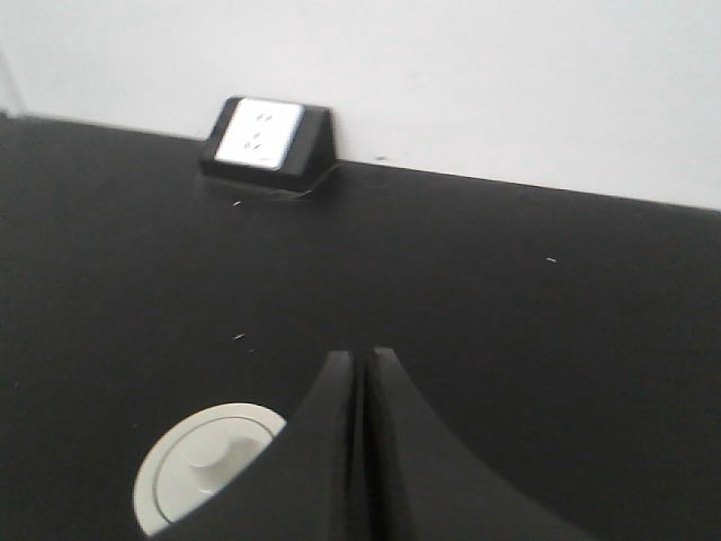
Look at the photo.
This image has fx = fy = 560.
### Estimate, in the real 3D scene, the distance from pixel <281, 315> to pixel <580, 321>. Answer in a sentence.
Taking depth into account, pixel <281, 315> and pixel <580, 321> are 24.6 cm apart.

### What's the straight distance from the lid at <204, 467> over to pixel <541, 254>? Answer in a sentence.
The direct distance between the lid at <204, 467> and pixel <541, 254> works out to 35.7 cm.

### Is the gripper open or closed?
The gripper looks closed, with its two fingers nearly touching.

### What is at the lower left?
A round white lid with a knob

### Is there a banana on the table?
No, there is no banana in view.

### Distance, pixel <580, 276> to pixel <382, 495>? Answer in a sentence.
The actual distance between pixel <580, 276> and pixel <382, 495> is close to 43.9 cm.

